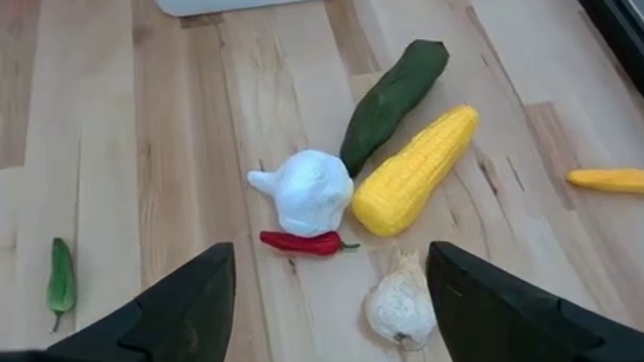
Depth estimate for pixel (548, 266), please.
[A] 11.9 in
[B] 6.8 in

[A]

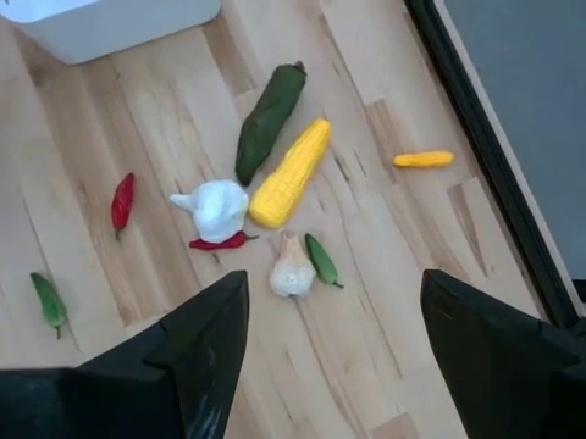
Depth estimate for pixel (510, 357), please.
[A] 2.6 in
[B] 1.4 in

[A]

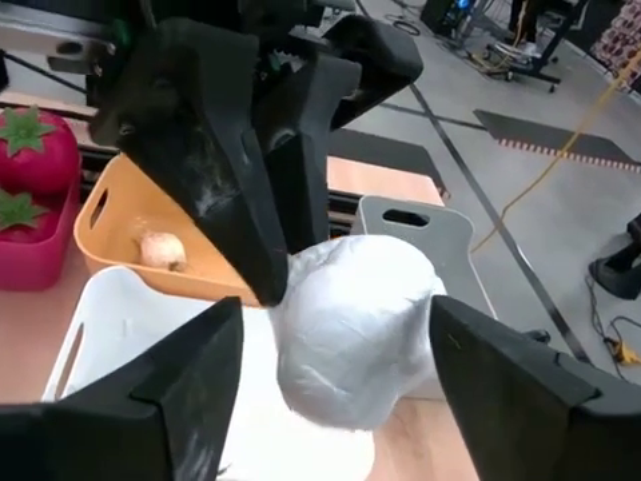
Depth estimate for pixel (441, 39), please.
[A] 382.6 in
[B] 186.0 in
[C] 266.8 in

[B]

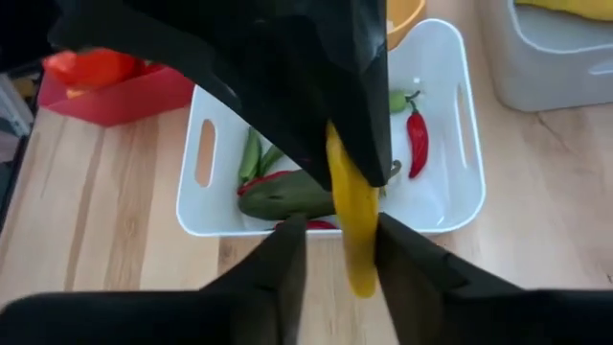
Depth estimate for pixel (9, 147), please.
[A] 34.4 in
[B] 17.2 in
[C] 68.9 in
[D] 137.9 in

[B]

